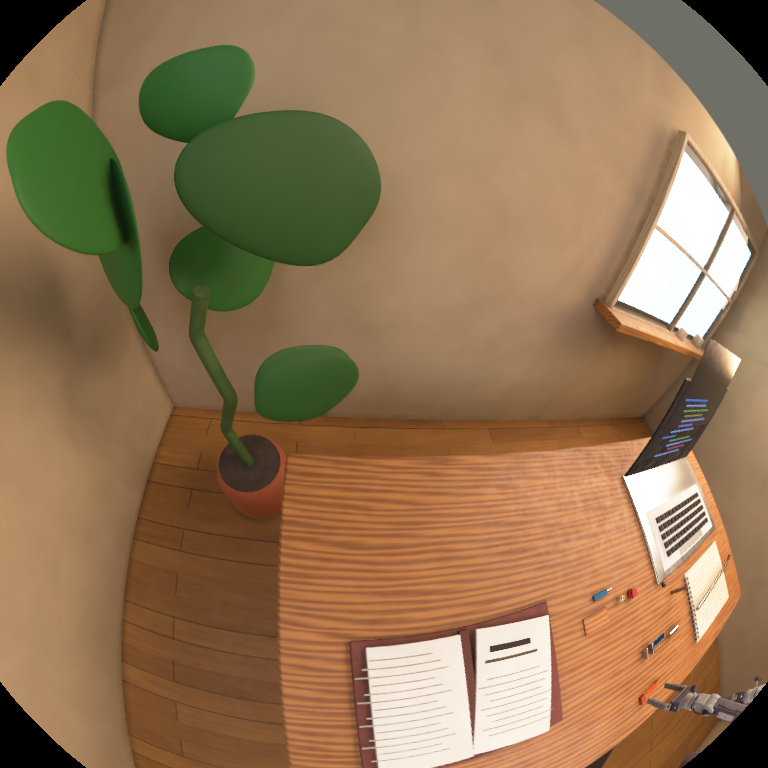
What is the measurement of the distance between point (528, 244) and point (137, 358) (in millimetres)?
2161

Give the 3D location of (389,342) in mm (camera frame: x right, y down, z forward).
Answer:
(29, -216, 1517)

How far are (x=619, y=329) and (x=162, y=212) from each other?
2287 millimetres

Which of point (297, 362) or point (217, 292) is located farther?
point (217, 292)

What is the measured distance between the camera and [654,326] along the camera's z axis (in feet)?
4.514

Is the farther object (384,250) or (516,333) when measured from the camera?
(516,333)

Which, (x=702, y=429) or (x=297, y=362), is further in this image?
(x=702, y=429)

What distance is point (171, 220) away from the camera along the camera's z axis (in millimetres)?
880

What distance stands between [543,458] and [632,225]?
1.322 m

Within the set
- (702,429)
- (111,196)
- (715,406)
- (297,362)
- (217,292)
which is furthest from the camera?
(702,429)

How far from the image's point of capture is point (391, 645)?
54.4 cm

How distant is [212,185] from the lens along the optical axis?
40.2 cm

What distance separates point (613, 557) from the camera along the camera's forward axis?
2.488 ft

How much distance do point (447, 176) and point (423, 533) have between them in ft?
4.129

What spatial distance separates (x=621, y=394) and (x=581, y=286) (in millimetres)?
1551

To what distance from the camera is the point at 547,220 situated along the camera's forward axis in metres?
1.032

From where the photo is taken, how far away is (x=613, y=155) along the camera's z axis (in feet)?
2.422

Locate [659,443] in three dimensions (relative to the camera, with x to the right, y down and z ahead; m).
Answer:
(1.296, 0.280, 0.924)

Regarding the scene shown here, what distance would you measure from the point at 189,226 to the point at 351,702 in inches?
68.05

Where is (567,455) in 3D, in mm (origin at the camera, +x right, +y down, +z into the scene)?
(804, 313, 1084)

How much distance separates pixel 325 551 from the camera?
723mm

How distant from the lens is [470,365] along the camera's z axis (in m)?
1.691

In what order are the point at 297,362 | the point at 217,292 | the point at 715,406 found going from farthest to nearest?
the point at 715,406 → the point at 217,292 → the point at 297,362
